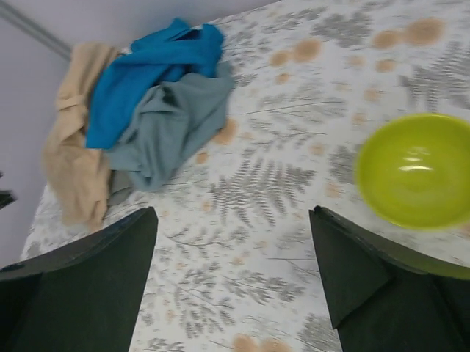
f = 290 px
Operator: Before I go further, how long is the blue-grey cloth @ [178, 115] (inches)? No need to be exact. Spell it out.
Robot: Nine inches
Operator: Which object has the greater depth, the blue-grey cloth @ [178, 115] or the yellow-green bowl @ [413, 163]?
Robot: The blue-grey cloth
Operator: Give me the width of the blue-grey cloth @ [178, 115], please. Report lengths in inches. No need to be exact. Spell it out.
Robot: Four inches
